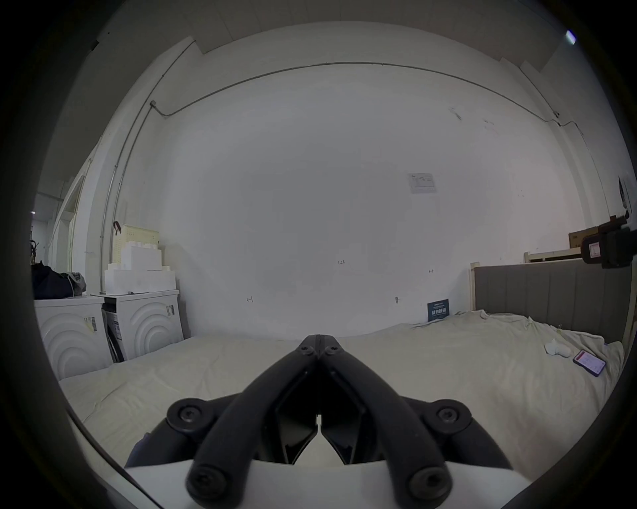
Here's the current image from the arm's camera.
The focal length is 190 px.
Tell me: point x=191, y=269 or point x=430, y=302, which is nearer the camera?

point x=430, y=302

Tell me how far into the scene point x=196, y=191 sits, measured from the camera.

1.35 metres

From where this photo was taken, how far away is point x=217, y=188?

1.32 metres

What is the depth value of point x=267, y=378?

0.07 metres

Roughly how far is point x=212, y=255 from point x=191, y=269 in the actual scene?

0.24 metres

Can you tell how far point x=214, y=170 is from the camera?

1.34 metres

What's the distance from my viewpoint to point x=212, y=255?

1.27 metres

